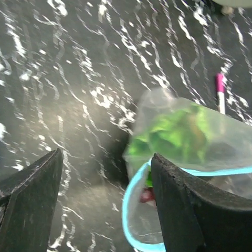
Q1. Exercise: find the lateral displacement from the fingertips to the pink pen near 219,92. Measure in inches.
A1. Maybe 9.7 inches to the right.

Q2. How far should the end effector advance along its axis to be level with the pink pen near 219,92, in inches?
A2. The pink pen near 219,92 is 12.0 inches ahead.

